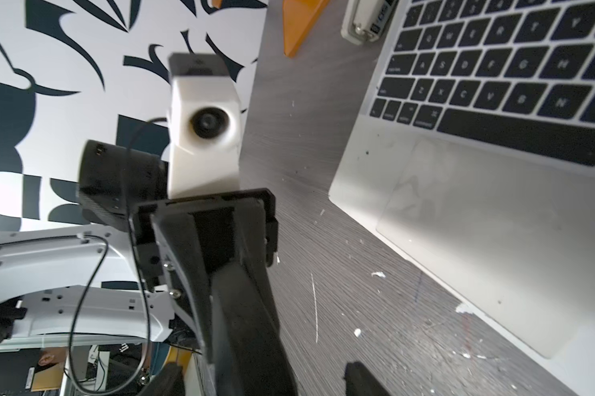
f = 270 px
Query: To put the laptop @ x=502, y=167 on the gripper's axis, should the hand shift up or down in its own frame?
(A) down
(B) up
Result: (B)
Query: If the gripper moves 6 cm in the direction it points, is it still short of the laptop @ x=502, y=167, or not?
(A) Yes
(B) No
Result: (A)
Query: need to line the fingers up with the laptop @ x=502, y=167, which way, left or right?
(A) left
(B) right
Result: (B)
